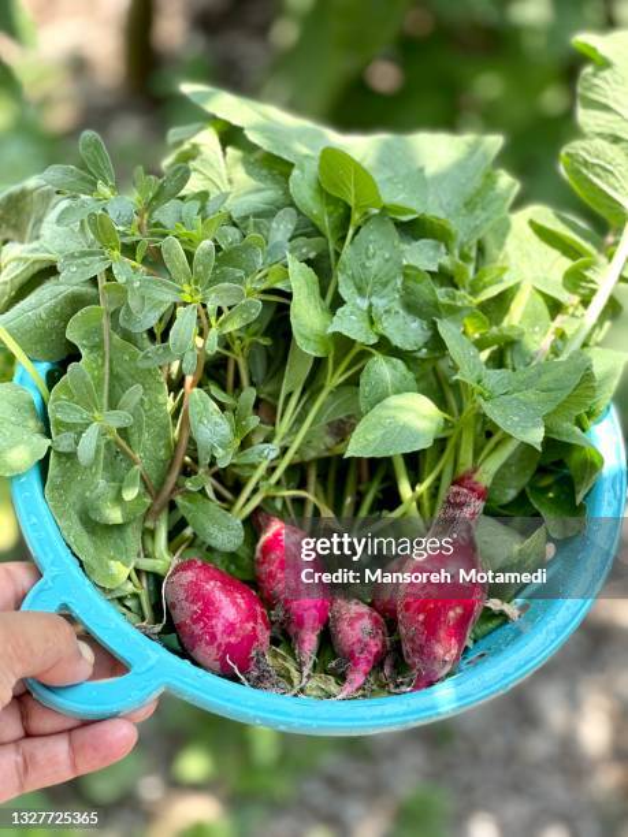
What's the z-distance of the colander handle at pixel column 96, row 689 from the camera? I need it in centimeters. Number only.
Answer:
55.1
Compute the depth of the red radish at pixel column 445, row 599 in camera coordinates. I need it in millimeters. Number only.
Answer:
565
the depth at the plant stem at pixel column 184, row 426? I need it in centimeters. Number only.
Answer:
57.2
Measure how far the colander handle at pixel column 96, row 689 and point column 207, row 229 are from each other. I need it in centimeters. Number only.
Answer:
15.5
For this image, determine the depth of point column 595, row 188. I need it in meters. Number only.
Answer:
0.645
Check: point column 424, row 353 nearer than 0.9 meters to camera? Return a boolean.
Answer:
true
